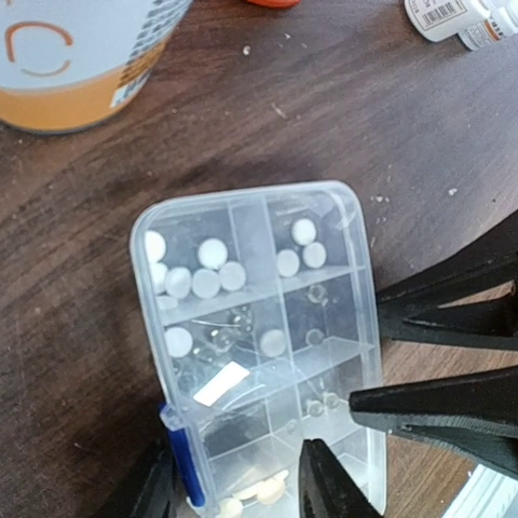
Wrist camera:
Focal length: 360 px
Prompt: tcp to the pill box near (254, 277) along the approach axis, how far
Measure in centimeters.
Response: Approximately 3.0 cm.

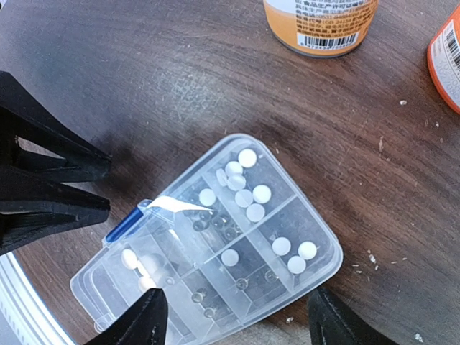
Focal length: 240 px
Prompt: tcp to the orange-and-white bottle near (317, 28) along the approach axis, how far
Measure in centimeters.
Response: Approximately 3.3 cm.

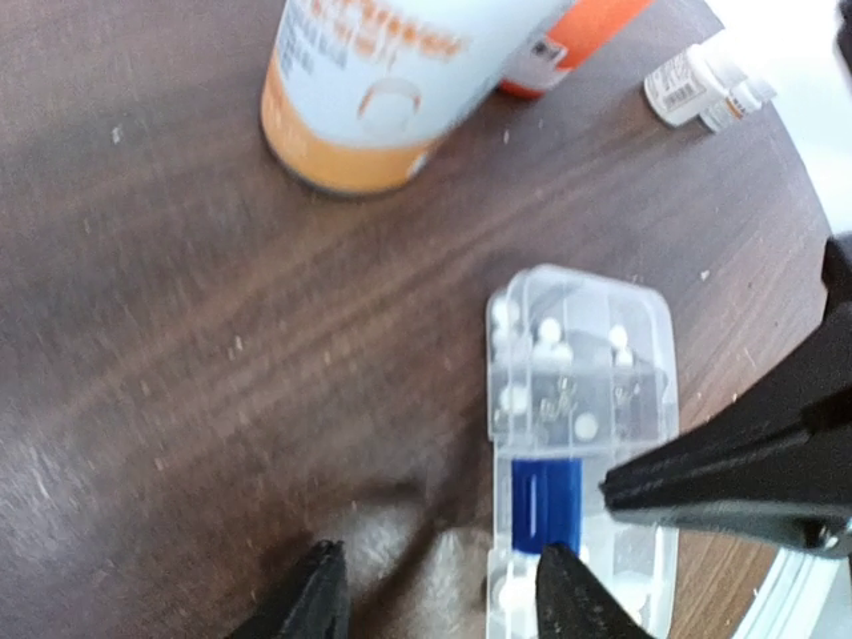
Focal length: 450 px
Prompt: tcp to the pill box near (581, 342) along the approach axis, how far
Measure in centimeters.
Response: Approximately 6.3 cm.

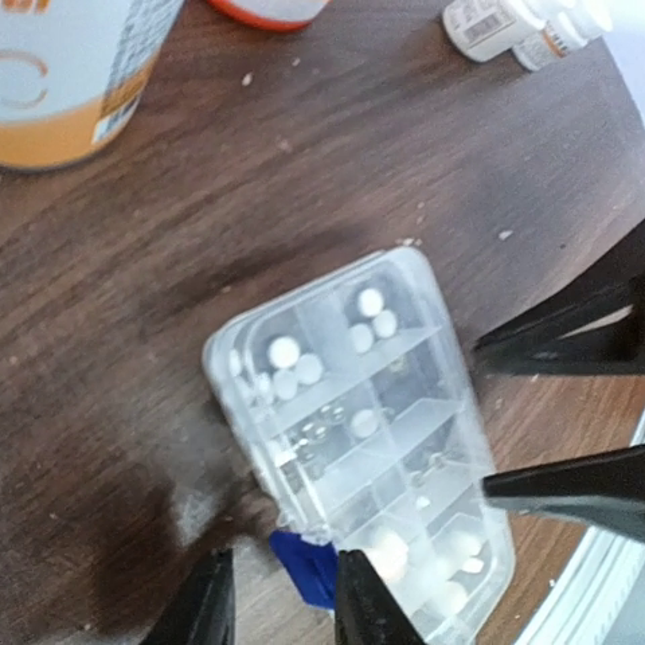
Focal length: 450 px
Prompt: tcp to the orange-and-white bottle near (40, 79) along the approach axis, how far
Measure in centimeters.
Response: Approximately 0.8 cm.

